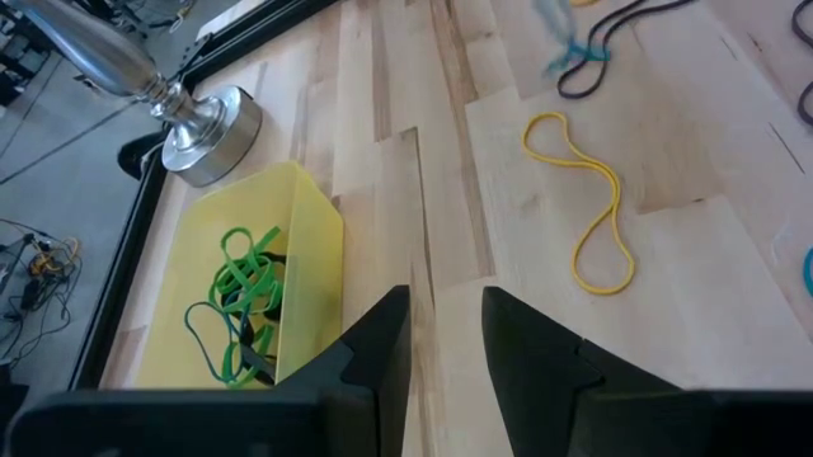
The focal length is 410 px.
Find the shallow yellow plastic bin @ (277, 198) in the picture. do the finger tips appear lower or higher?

Lower.

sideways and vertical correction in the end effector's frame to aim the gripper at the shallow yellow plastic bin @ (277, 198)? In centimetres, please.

Left by 12 cm, down by 3 cm.

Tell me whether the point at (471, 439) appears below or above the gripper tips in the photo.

Below.

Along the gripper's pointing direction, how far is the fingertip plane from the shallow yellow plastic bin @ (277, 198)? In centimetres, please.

23 cm.

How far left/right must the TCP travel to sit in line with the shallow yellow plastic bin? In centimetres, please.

Left by 12 cm.

